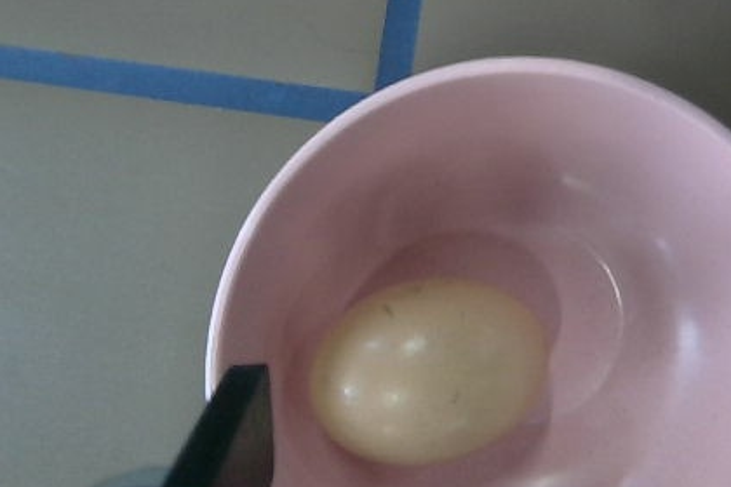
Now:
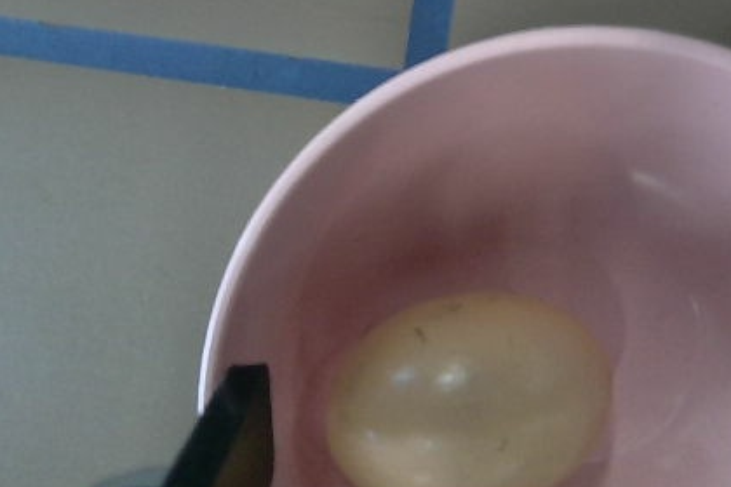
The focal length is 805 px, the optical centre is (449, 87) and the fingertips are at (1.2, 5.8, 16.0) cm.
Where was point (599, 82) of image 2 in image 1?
[532, 101]
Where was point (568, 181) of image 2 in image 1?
[511, 184]
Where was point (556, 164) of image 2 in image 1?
[501, 170]
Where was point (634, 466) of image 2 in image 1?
[568, 425]
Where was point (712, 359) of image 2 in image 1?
[633, 336]
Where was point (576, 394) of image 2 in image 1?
[517, 358]
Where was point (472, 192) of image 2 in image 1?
[432, 193]
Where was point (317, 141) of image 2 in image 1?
[300, 154]
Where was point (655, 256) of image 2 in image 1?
[584, 248]
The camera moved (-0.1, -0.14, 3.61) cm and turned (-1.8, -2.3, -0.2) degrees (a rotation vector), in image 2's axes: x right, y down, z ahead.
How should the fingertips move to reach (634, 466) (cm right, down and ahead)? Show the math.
Match in image 1: (568, 425)
Lens distortion: small
Corrected for the turn = (568, 425) rotated by (1.8, 2.3, 0.2) degrees = (598, 398)
Shift in y = 398 − 466 = -68 px
Pixels from centre = 398 − 87 = 311 px
Depth = (focal length × move down − pixels from centre × move ahead) ÷ shift = (805 × (-0.14) − 311 × 3.61) ÷ (-68) = (-112.7 − 1122.71) ÷ (-68) = -1235.41 ÷ (-68) = 18.2 cm
Right of the camera = (x − centre x) × depth ÷ focal length = (634 − 449) × 18.2 ÷ 805 = 4.2 cm
Down from the camera = (y − centre y) × depth ÷ focal length = (466 − 87) × 18.2 ÷ 805 = 8.6 cm
Offset = (right, down, depth) − fingertips = (4.2, 8.6, 18.2) − (1.2, 5.8, 16.0) = (3.0, 2.8, 2.2) cm
Between the fingers? no
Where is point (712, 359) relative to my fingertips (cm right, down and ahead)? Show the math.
Match in image 1: (633, 336)
Lens distortion: small
Corrected for the turn = (633, 336) rotated by (1.8, 2.3, 0.2) degrees = (665, 312)
Shift in x = 665 − 712 = -47 px
Pixels from centre = 665 − 449 = 216 px
Depth = (focal length × move right − pixels from centre × move ahead) ÷ shift = (805 × (-0.1) − 216 × 3.61) ÷ (-47) = (-80.5 − 779.76) ÷ (-47) = -860.26 ÷ (-47) = 18.3 cm
Right of the camera = (x − centre x) × depth ÷ focal length = (712 − 449) × 18.3 ÷ 805 = 6.0 cm
Down from the camera = (y − centre y) × depth ÷ focal length = (359 − 87) × 18.3 ÷ 805 = 6.2 cm
Offset = (right, down, depth) − fingertips = (6.0, 6.2, 18.3) − (1.2, 5.8, 16.0) = (4.8, 0.4, 2.3) cm
Between the fingers? no
